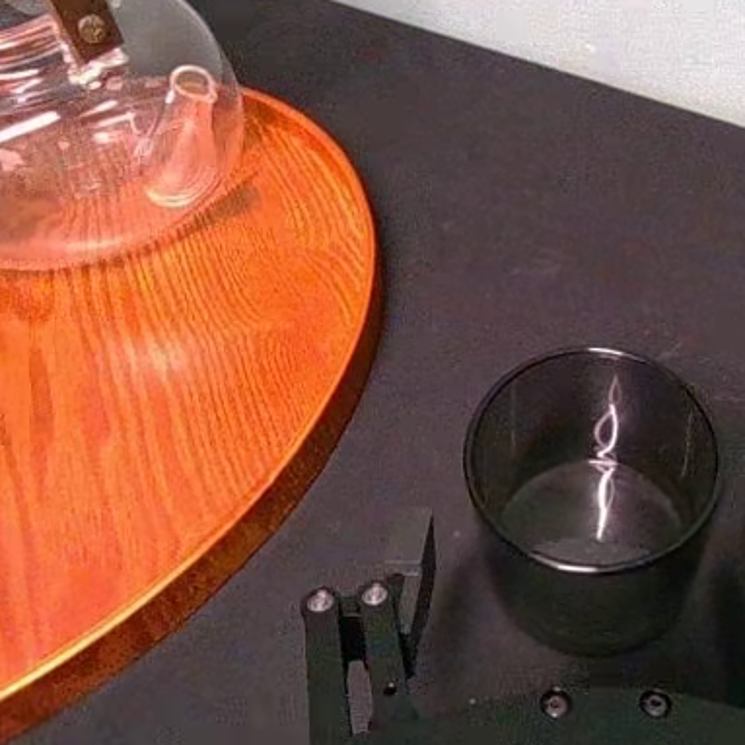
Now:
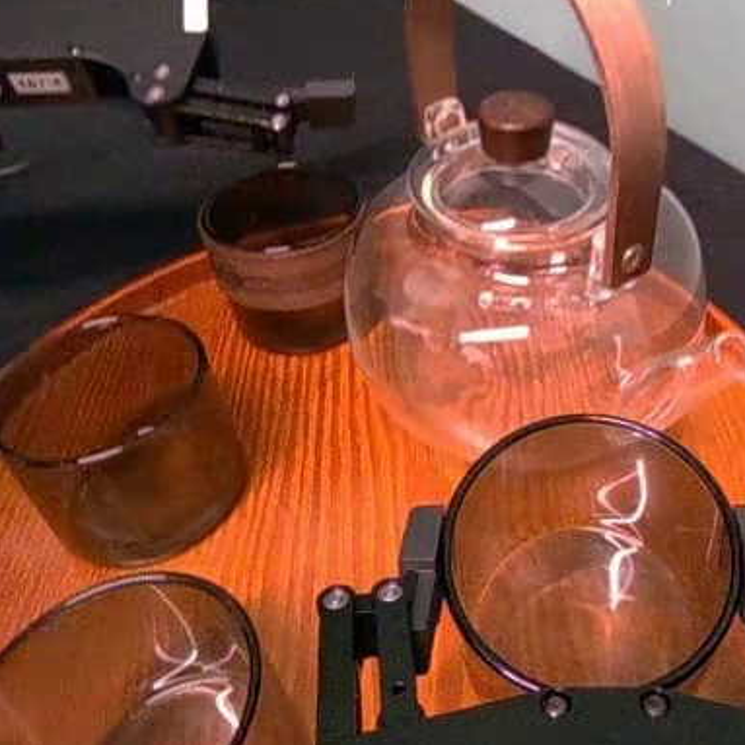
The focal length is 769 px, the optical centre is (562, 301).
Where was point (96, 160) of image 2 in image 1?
out of view
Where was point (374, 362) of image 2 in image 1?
out of view
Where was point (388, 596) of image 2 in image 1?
on the gripper
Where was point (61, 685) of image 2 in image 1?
out of view
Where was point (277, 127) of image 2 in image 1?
out of view
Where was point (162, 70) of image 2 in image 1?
out of view
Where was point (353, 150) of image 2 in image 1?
out of view
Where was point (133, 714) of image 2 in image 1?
out of view
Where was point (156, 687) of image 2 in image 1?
out of view
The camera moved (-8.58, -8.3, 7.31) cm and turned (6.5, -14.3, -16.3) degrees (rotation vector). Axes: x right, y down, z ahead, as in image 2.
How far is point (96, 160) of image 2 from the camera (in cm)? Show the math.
In image 1: out of view, so can't triangulate
Estimated depth ≈ 46.7 cm
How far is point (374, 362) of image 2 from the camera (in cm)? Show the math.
In image 1: out of view, so can't triangulate
Estimated depth ≈ 28.3 cm
